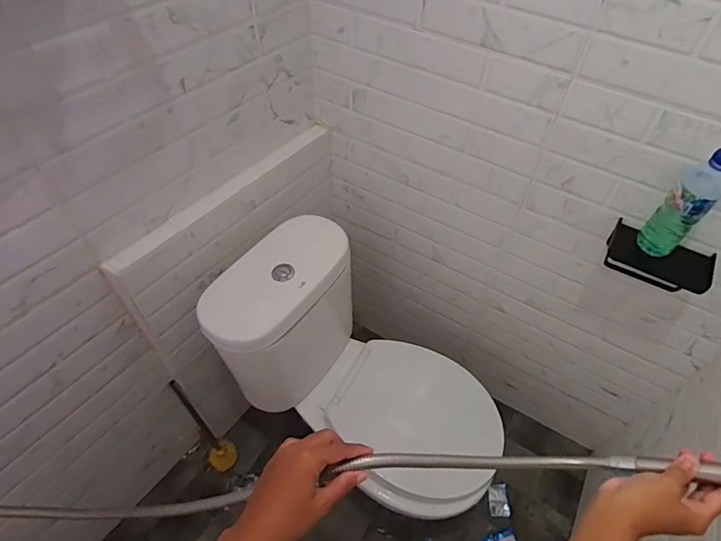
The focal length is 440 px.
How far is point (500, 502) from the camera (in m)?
1.36
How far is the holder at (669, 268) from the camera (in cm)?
84.8
